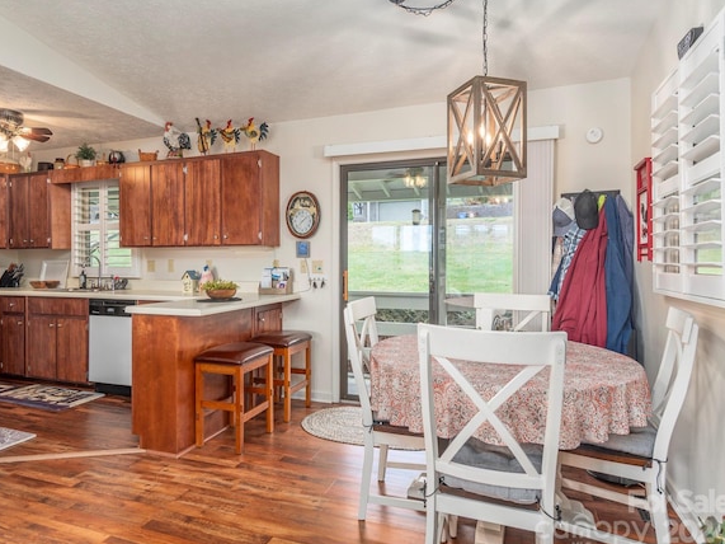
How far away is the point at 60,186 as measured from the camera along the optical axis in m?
4.74

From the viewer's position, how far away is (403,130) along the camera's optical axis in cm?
369

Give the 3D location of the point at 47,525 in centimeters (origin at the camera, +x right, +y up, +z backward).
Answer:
(-145, -117, -205)

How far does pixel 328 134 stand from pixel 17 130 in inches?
98.8

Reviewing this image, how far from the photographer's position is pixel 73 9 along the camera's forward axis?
273 cm

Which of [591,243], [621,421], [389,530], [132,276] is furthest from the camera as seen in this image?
[132,276]

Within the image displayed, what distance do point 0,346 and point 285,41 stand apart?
165 inches

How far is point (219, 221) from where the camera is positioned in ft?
13.1

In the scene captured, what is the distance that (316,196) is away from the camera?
3.96m

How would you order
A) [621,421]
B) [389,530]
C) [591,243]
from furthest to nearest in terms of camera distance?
[591,243] > [389,530] > [621,421]

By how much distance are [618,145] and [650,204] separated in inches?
33.4

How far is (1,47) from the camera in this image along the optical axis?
9.16 feet

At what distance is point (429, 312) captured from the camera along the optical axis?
147 inches

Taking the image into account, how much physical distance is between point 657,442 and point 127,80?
13.6ft

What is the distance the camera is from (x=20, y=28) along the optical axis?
9.55ft

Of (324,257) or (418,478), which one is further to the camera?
(324,257)

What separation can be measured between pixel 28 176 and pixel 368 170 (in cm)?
380

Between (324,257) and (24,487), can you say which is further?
(324,257)

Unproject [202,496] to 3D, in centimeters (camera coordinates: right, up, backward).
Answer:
(-83, -116, -233)

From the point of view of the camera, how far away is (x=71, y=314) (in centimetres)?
420

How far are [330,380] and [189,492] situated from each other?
1.72 meters

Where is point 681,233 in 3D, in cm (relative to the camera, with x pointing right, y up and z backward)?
(147, 18, -208)

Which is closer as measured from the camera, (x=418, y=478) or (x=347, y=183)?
(x=418, y=478)
